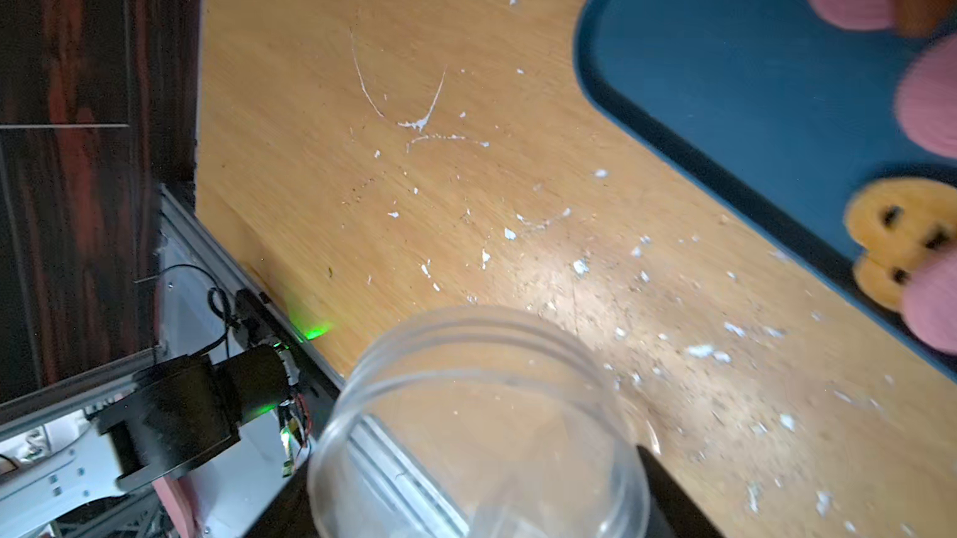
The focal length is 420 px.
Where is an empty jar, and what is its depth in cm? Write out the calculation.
Position in the image: (479, 445)
Edge pixels: (311, 458), (640, 458)
Span in pixels = 640 - 311 = 329 px
True span ≈ 6.0 cm
Depth = focal length · true span / span in pixels = 420 · 6.0 / 329 = 7.7 cm
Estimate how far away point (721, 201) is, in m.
0.19
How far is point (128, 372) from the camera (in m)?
0.66
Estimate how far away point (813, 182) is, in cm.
17.7
